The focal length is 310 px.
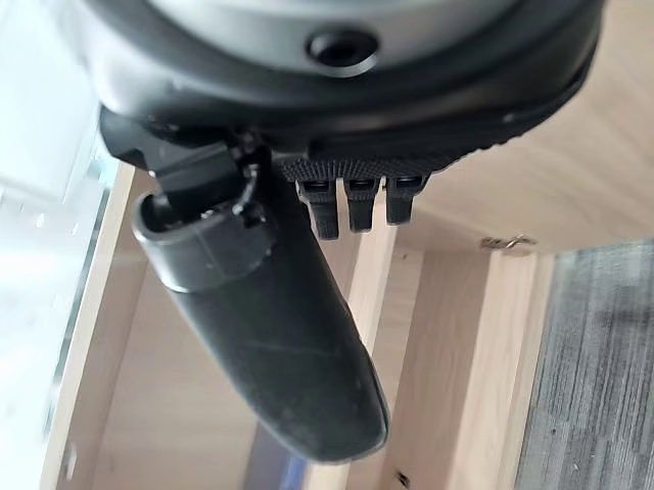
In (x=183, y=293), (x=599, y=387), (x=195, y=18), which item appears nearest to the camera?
(x=195, y=18)

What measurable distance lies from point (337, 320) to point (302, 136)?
4.6 centimetres

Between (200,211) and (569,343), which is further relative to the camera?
(569,343)

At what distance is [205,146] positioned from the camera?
6.1cm

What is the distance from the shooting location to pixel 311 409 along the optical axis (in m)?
0.081

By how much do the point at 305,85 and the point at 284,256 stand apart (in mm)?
34

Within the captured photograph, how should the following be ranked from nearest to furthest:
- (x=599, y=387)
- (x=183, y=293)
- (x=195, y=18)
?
(x=195, y=18), (x=183, y=293), (x=599, y=387)

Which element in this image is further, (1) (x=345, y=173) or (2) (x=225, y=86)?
(1) (x=345, y=173)

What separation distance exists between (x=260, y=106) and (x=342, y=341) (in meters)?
0.059

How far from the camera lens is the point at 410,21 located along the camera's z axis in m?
0.046

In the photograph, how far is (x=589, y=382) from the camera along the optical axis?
535 millimetres

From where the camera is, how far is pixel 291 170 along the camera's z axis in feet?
0.257

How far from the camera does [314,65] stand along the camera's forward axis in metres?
0.051

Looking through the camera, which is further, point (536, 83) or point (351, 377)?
point (351, 377)

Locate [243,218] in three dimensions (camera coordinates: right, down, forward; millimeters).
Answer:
(-17, -8, 63)

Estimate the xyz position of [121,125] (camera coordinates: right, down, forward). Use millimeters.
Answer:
(-41, -26, 62)

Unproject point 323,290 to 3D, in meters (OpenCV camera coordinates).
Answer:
(-0.001, 0.009, 0.079)

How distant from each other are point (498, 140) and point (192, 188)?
6.4 cm

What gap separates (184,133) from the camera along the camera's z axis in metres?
0.061

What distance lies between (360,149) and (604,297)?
67.4cm

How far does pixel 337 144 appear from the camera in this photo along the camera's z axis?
0.064 m

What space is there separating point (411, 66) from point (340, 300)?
57 mm

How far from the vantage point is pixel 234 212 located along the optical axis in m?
0.063
